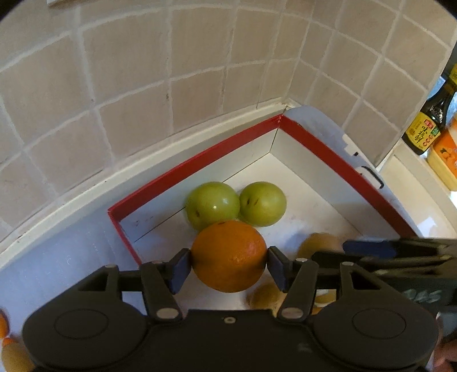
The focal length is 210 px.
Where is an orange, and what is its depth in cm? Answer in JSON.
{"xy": [227, 252], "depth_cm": 12.7}
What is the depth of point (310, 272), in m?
0.088
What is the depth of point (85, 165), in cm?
17.7
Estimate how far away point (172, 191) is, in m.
0.190
